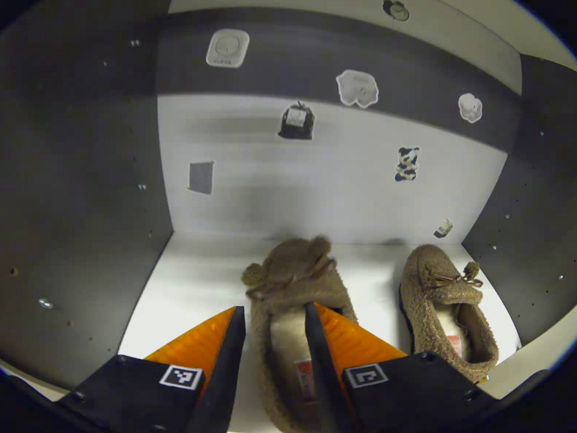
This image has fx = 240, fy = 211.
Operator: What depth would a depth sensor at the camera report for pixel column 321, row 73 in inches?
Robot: It's roughly 8.0 inches from the lens.
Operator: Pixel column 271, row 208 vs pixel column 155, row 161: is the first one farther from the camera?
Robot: Yes
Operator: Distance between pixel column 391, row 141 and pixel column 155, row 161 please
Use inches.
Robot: They're about 11.3 inches apart.
